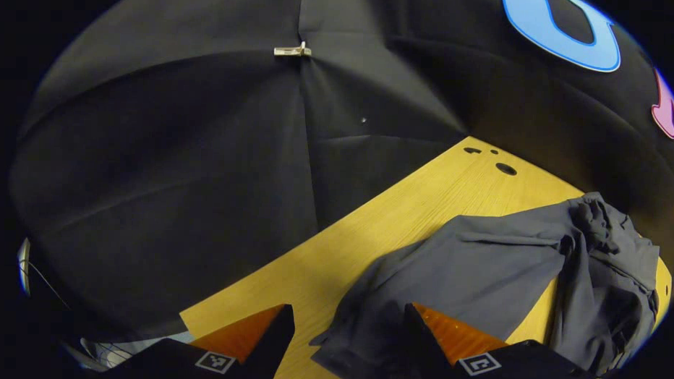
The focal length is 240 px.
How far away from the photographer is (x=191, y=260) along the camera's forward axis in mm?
539

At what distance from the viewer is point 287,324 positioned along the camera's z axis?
0.126m

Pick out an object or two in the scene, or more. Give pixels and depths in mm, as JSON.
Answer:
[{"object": "shirt", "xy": [503, 280], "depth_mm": 170}, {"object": "table", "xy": [395, 208], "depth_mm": 306}]

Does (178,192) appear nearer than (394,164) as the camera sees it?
Yes

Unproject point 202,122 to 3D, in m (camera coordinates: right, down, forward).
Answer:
(-0.308, -0.178, 0.445)

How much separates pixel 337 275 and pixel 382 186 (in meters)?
0.525

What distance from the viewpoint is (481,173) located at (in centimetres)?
40.2

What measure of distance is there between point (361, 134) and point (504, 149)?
417 mm

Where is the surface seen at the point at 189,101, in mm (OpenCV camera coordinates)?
(-329, -227, 405)

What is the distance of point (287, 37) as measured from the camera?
17.85 inches

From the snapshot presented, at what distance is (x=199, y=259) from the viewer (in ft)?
1.819

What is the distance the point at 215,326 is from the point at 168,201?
450mm

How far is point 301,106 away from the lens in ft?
1.869

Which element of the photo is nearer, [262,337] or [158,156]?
[262,337]

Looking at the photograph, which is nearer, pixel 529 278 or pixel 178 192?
pixel 529 278

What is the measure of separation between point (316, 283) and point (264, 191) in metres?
0.452

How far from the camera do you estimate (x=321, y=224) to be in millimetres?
747

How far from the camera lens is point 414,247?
0.231 m
